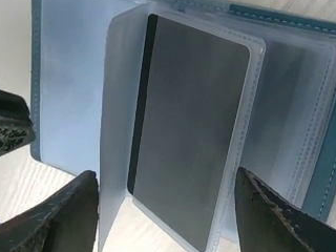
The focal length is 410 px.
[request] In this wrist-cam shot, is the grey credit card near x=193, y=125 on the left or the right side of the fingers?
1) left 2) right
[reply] 2
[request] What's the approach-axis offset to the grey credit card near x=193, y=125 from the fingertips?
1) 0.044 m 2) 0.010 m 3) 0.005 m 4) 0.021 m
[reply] 4
